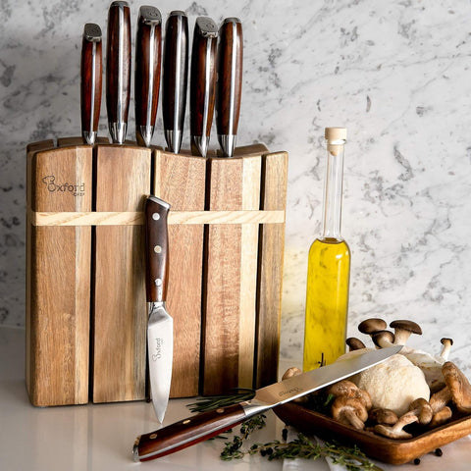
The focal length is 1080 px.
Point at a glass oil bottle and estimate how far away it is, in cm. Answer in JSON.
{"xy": [329, 269], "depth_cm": 103.9}
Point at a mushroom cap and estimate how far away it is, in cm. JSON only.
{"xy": [406, 326], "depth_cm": 100.1}
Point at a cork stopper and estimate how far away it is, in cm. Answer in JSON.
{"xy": [335, 139], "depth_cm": 102.3}
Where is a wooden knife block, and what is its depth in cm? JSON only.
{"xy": [114, 270], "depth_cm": 96.6}
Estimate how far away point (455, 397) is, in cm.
91.5
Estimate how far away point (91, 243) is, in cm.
96.1
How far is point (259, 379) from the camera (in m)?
1.027
